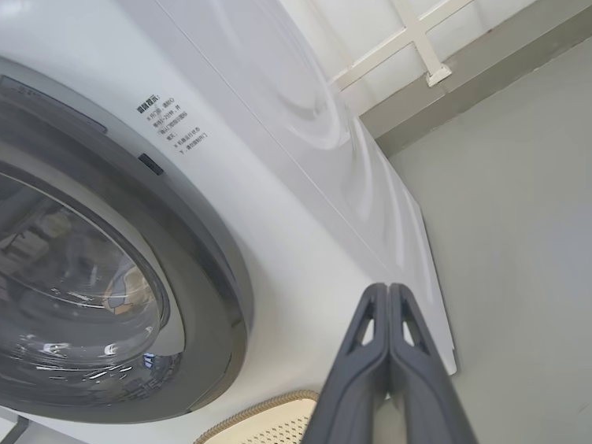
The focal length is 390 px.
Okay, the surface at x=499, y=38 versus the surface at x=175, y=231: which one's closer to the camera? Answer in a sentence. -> The surface at x=175, y=231 is closer to the camera.
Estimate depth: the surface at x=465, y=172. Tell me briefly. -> Maybe 74.7 centimeters.
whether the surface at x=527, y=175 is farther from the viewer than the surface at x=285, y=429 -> Yes
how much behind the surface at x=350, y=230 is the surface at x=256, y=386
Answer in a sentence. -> It's 11.3 centimeters deeper.
